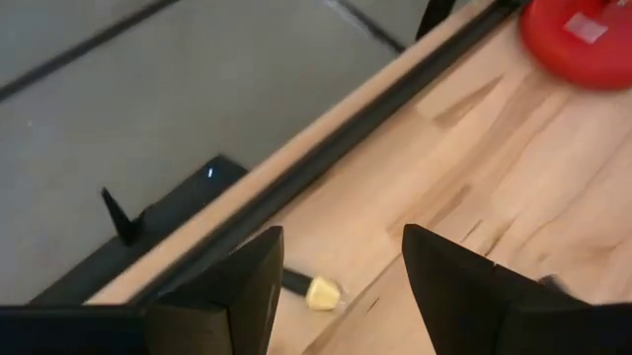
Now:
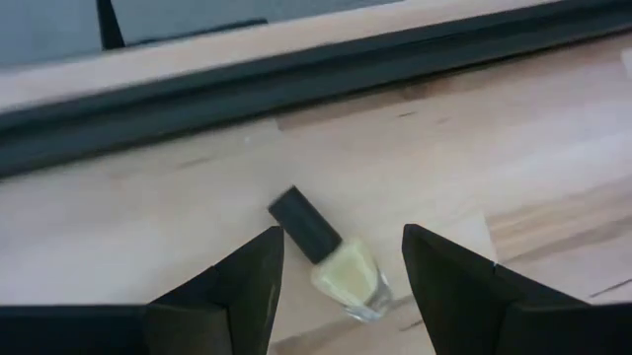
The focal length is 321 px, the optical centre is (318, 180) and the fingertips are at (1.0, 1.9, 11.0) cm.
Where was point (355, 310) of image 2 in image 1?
[334, 311]
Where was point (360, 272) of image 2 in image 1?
[327, 290]
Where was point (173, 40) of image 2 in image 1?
[190, 219]
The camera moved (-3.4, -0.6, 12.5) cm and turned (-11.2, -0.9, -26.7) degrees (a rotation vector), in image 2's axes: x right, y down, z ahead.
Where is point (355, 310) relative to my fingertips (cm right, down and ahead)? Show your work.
Match in image 1: (334, 311)
Lens distortion: small
Without the rotation = (334, 311) rotated by (11.2, 0.9, 26.7) degrees = (295, 239)
Disparity in y = 239 − 310 = -71 px
Pixels from centre = 239 − 180 = 59 px
Depth = (focal length × move down − pixels from centre × move ahead) / disparity = (321 × (-0.6) − 59 × 12.5) / (-71) = (-192.6 − 737.5) / (-71) = -930.1 / (-71) = 13.1 cm
Right of the camera = (x − centre x) × depth / focal length = (355 − 318) × 13.1 / 321 = 1.5 cm
Down from the camera = (y − centre y) × depth / focal length = (310 − 180) × 13.1 / 321 = 5.3 cm
Offset = (right, down, depth) − fingertips = (1.5, 5.3, 13.1) − (1.0, 1.9, 11.0) = (0.5, 3.4, 2.1) cm
Between the fingers? no
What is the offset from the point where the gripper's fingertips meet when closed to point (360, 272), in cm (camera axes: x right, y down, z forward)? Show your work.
Match in image 1: (327, 290)
Lens distortion: small
Without the rotation = (327, 290) rotated by (11.2, 0.9, 26.7) degrees = (297, 219)
Disparity in x = 297 − 360 = -63 px
Pixels from centre = 297 − 318 = -21 px
Depth = (focal length × move right − pixels from centre × move ahead) / disparity = (321 × (-3.4) − (-21) × 12.5) / (-63) = (-1091.4 − (-262.5)) / (-63) = -828.9 / (-63) = 13.2 cm
Right of the camera = (x − centre x) × depth / focal length = (360 − 318) × 13.2 / 321 = 1.7 cm
Down from the camera = (y − centre y) × depth / focal length = (272 − 180) × 13.2 / 321 = 3.8 cm
Offset = (right, down, depth) − fingertips = (1.7, 3.8, 13.2) − (1.0, 1.9, 11.0) = (0.7, 1.9, 2.2) cm
Between the fingers? no
